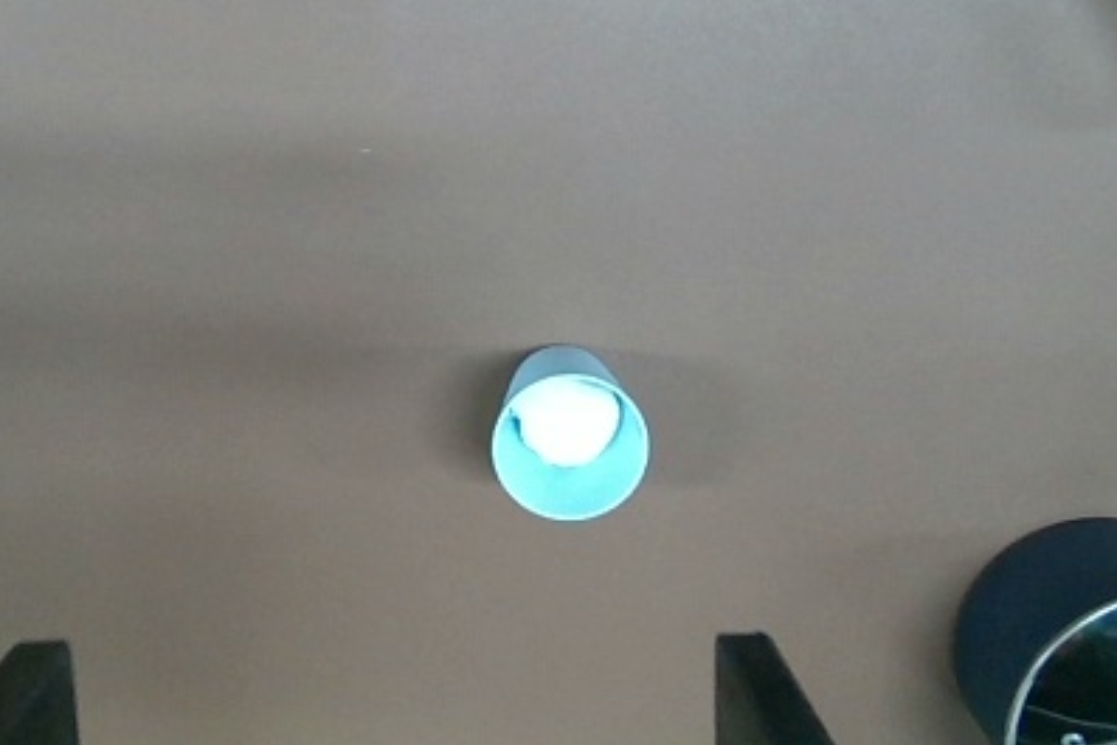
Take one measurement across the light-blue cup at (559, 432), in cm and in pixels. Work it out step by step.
Physical size ≈ 7.9 cm
Endpoints: (493, 432), (645, 432)
Size in pixels = 645 - 493 = 152 px
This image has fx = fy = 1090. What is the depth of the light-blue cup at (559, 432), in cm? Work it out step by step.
Depth = focal length × physical size / size in pixels = 1090 × 7.9 / 152 = 56.7 cm
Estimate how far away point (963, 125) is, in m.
0.57
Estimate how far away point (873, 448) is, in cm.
61.6
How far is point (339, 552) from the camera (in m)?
0.64
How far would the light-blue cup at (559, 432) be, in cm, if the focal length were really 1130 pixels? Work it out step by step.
Depth = focal length × physical size / size in pixels = 1130 × 7.9 / 152 = 58.7 cm
